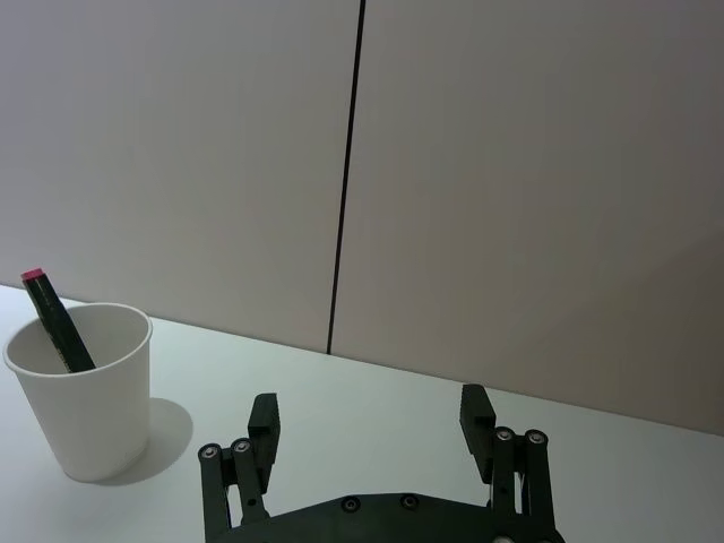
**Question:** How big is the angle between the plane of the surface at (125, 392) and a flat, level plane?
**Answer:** About 87°

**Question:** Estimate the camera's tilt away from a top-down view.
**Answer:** About 55°

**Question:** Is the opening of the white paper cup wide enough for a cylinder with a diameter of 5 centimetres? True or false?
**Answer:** True

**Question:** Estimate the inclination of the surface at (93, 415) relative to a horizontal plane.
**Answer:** About 89°

